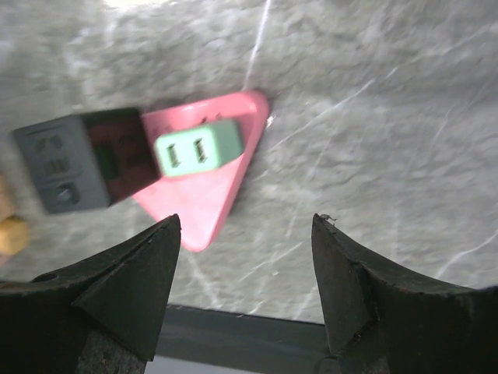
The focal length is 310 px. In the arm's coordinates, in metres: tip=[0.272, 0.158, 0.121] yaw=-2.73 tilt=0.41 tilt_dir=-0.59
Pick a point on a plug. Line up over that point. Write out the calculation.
Plug: pixel (201, 148)
Where the gripper would land: (281, 138)
Offset right in the picture ≈ -0.034 m
Offset up in the picture ≈ 0.022 m, after correcting for the viewing angle (in raw pixels, the point is below the landing spot)
Picture right, in the arm's axes = (cos(yaw), sin(yaw)) = (cos(-2.73), sin(-2.73)) = (-0.916, -0.400)
Picture up, in the arm's axes = (-sin(yaw), cos(yaw)) = (0.400, -0.916)
Move = offset right × picture right + offset up × picture up = -0.034 × (-0.916, -0.400) + 0.022 × (0.400, -0.916) = (0.040, -0.007) m
Target = tip + move = (0.272, 0.158) + (0.040, -0.007) = (0.312, 0.151) m
Length of the move = √(0.040² + (-0.007)²) = 0.041 m
Lined up already (within 0.02 m)? 0.041 ≥ 0.02, so no
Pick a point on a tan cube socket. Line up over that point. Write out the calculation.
Tan cube socket: pixel (14, 237)
Where the gripper would land: (281, 138)
Offset right in the picture ≈ -0.315 m
Offset up in the picture ≈ -0.146 m
Picture right, in the arm's axes = (cos(yaw), sin(yaw)) = (cos(-2.73), sin(-2.73)) = (-0.916, -0.400)
Picture up, in the arm's axes = (-sin(yaw), cos(yaw)) = (0.400, -0.916)
Move = offset right × picture right + offset up × picture up = -0.315 × (-0.916, -0.400) + (-0.146) × (0.400, -0.916) = (0.230, 0.260) m
Target = tip + move = (0.272, 0.158) + (0.230, 0.260) = (0.502, 0.418) m
Length of the move = √(0.230² + 0.260²) = 0.347 m
Lined up already (within 0.02 m)? 0.347 ≥ 0.02, so no
